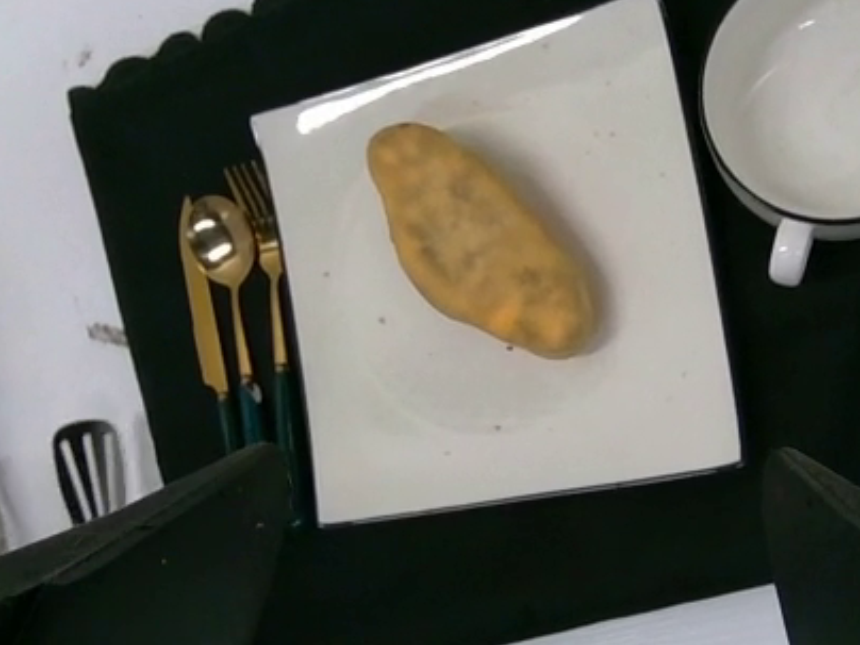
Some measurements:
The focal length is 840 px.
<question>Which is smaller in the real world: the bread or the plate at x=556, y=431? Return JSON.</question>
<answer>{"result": "bread"}</answer>
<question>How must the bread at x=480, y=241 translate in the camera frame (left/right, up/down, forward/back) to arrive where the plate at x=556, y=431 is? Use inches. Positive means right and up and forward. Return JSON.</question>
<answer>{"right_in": 1.3, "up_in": -3.3, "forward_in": 0.9}</answer>
